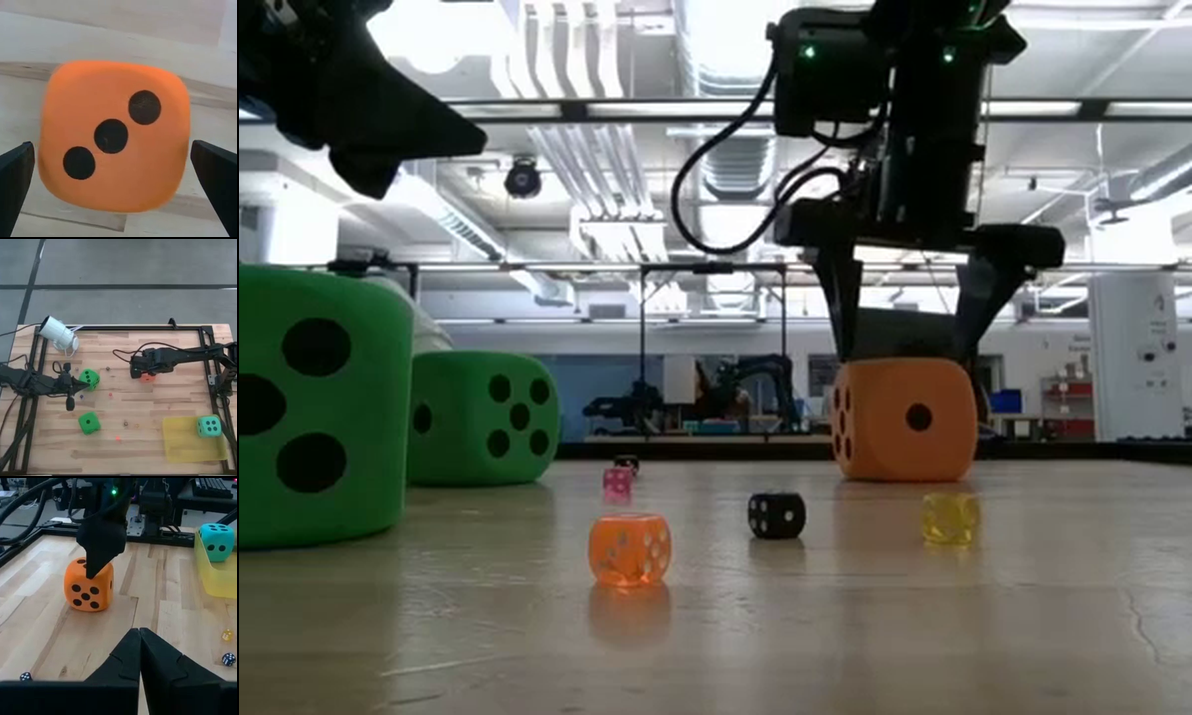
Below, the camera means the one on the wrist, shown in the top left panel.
grip width for the orange-red die at pixel column 112, row 134:
7.6 cm
camera depth of the orange-red die at pixel column 112, row 134:
10.9 cm
